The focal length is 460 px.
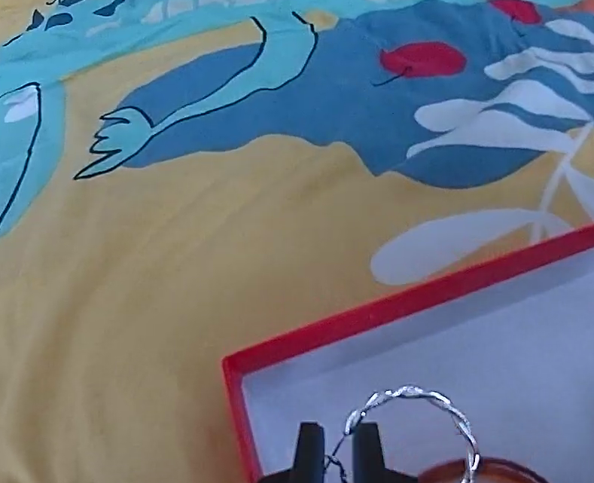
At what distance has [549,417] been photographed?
0.502 feet

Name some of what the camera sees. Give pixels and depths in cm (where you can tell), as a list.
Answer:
- yellow dinosaur bedspread (119, 298): 21.6 cm
- twisted silver hoop earring (437, 411)
- red box (443, 290): 16.0 cm

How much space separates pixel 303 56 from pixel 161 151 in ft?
0.413

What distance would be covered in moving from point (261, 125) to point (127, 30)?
26.7cm

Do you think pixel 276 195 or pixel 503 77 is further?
pixel 503 77

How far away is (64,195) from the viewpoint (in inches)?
10.75

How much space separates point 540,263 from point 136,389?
0.585ft

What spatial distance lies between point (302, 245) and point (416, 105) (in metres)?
0.126

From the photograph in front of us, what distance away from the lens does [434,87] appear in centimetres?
28.6

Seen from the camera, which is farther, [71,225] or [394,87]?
[394,87]

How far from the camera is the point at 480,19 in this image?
0.338 metres

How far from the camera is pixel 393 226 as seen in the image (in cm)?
21.3

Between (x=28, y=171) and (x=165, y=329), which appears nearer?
(x=165, y=329)

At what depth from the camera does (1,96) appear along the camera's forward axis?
40.6 centimetres

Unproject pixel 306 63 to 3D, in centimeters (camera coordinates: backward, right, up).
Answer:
(-31.8, 0.5, 12.9)

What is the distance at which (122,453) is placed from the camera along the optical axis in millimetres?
170

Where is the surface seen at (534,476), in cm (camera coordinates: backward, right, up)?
(-13.3, 8.4, -8.2)

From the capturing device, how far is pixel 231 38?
360mm
